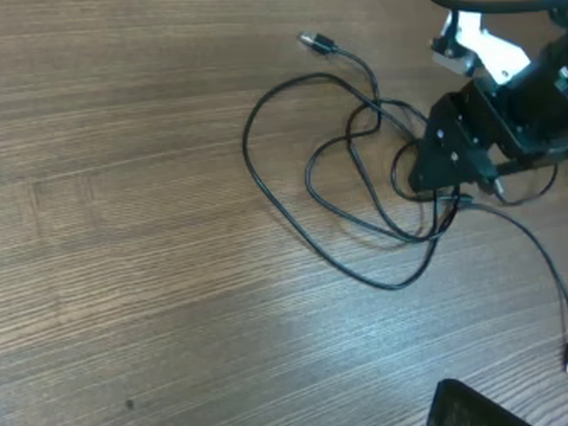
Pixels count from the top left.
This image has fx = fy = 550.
What distance is the point at [53, 337] from the camera at? (Unit: centimeters)
31.6

What's the range from the camera to the point at [196, 251]? (Unit: centimeters)
38.1

How much distance separates the camera from the point at [408, 37]? (Unit: centimeters)
57.5

Does the point at [155, 7] appear deeper in the image than the point at [444, 425]? Reply YES or NO.
YES

Which one is less deep in the scene, the point at [58, 367] or the point at [375, 364]?
point at [58, 367]

need distance the point at [58, 367] to the point at [408, 37]
(Unit: centimeters)
45.9

